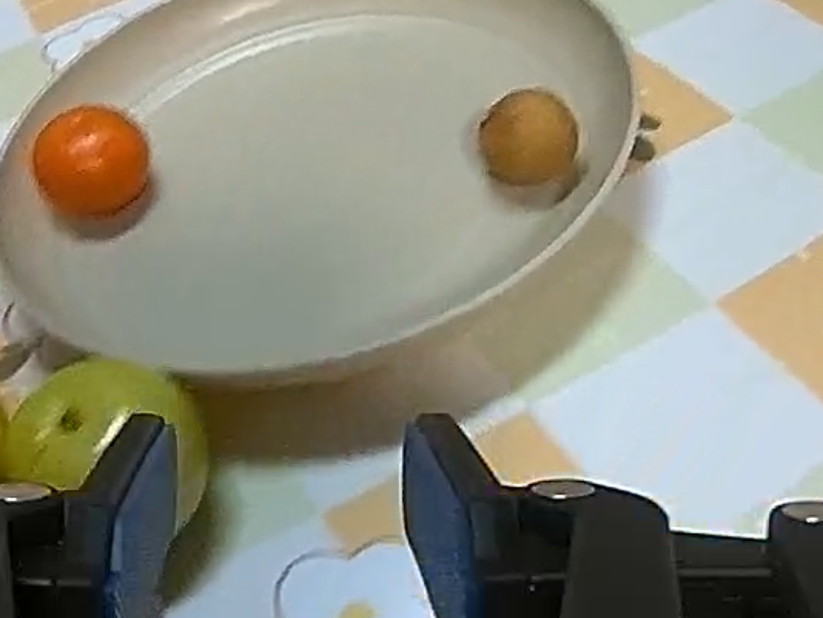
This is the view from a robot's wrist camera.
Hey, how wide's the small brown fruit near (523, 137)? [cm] 2.7 cm
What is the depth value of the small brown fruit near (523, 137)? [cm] 31.1 cm
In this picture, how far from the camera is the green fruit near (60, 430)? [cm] 24.7 cm
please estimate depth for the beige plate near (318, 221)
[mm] 337 mm
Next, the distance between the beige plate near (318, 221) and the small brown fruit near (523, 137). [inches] 2.6 in
